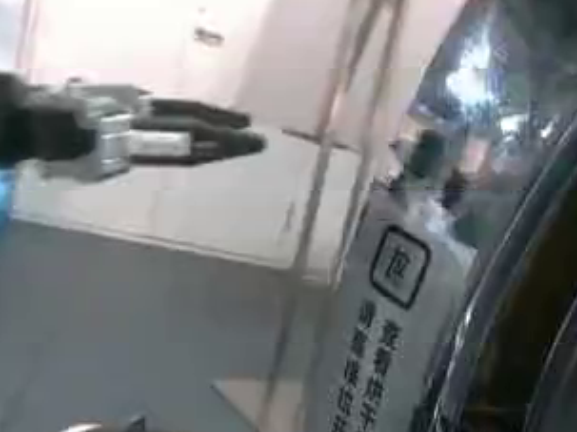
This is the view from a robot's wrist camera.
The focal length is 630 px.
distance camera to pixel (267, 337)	6.9 feet
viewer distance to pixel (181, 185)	10.6 feet
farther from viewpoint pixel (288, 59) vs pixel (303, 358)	pixel (303, 358)
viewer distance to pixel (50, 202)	10.4 feet
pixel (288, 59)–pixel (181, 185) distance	6.2 feet
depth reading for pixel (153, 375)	5.1 feet
